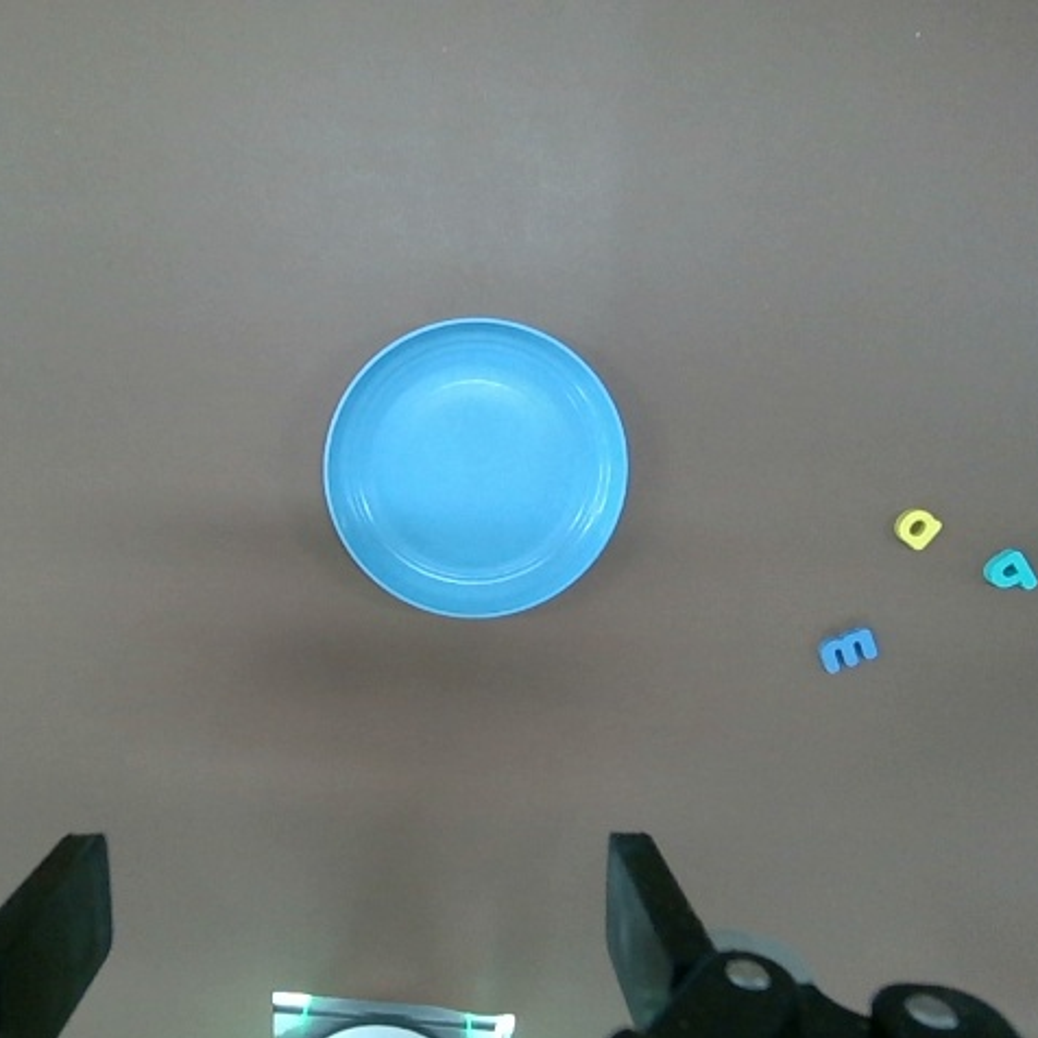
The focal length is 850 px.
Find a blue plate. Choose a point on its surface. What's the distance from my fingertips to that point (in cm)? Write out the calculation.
Where the fingertips would meet: at (361, 852), depth: about 16.4 cm
Blue plate: at (476, 469), depth: about 56.8 cm
Forward = object depth - fingertip depth = 56.8 - 16.4 = 40.4 cm
Right of the fingertips: about 5.2 cm
Down from the fingertips: about -10.4 cm
Distance = sqrt(forward^2 + right^2 + down^2) = sqrt(40.4^2 + 5.2^2 + (-10.4)^2) = 42.0 cm
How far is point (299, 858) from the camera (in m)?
0.65
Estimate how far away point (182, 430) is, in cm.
57.3
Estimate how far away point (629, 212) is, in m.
0.54
